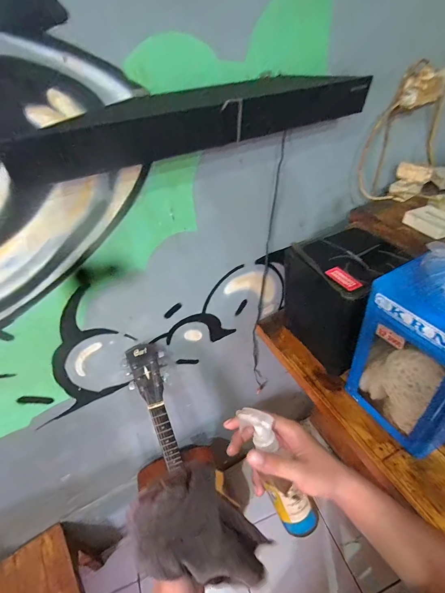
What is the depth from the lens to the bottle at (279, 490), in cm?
37.1
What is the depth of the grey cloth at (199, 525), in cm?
39.9
